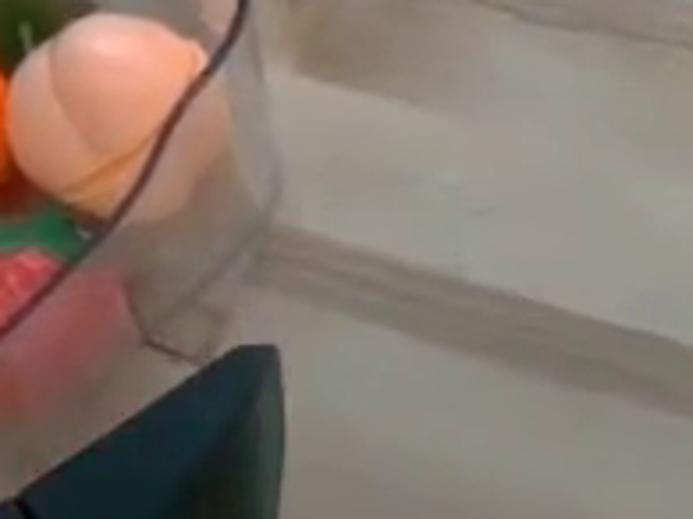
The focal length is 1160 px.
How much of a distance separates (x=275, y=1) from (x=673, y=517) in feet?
0.605

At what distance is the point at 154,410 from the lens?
9.3 cm

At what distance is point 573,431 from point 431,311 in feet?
0.162

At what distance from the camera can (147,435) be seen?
8.7cm

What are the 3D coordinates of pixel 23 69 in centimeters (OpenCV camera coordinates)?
(-8.0, -4.8, 29.8)

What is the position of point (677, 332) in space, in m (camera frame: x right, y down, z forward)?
(0.088, 0.019, 0.303)

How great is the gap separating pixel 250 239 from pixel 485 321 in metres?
0.069

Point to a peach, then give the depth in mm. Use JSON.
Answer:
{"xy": [104, 108], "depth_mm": 288}

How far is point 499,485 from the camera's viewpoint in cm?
29.9

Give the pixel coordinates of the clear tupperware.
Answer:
(165, 30)

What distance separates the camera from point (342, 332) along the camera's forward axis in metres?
0.315

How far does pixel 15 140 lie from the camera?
0.976 ft

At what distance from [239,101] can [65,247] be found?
65 mm

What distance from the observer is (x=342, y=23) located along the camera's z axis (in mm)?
341

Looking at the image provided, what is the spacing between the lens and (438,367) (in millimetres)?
309

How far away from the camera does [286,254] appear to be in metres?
0.323
